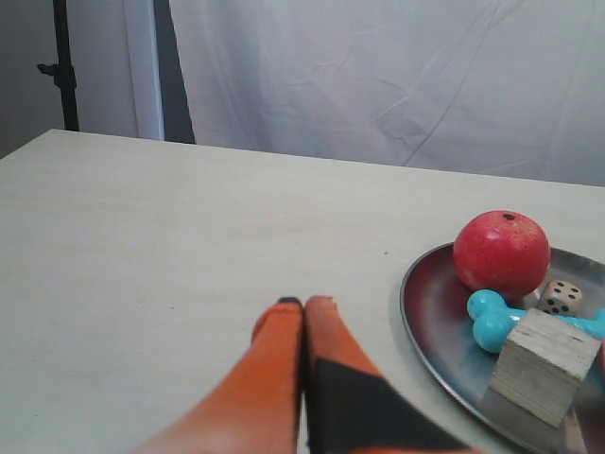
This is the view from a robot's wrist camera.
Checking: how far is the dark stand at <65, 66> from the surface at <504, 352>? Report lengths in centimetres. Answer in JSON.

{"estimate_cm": 72.7}

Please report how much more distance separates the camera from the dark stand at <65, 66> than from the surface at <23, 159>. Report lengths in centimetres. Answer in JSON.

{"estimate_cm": 10.6}

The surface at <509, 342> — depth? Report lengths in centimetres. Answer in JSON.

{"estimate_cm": 32.9}

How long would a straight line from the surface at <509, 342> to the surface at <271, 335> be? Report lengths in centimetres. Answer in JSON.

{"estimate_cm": 28.9}

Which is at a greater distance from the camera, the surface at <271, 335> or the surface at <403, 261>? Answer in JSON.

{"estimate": "surface at <403, 261>"}

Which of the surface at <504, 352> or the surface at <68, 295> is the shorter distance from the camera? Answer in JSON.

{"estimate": "surface at <504, 352>"}

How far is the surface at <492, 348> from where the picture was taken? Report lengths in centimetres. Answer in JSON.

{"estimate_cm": 37.7}

